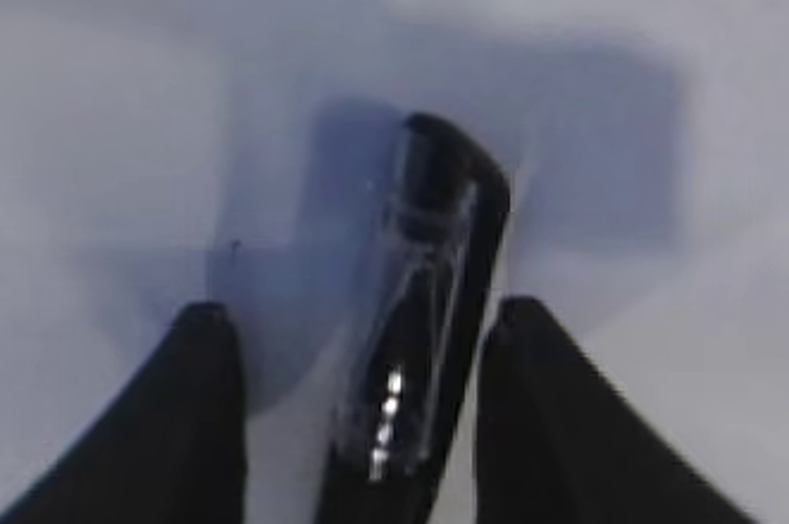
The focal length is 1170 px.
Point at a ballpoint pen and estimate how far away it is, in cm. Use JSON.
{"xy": [449, 206], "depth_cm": 11.7}
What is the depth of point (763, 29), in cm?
12.3
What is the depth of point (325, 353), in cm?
12.7
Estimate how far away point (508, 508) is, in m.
0.103
